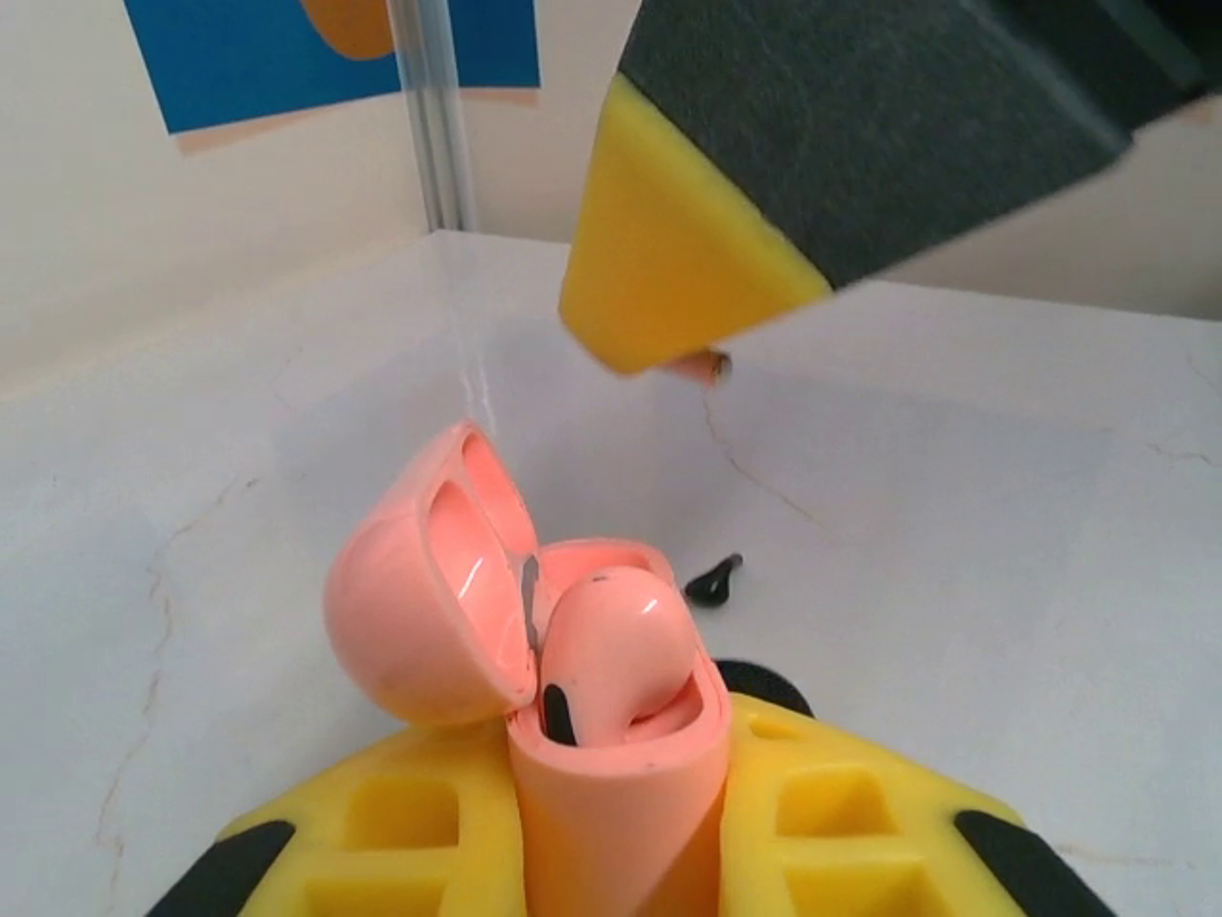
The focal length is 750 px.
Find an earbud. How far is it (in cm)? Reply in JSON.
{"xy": [617, 660], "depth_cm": 6.9}
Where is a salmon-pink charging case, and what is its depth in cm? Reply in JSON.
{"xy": [443, 587], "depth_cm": 6.0}
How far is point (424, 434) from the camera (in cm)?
40.5
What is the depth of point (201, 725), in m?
0.246
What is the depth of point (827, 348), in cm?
47.4
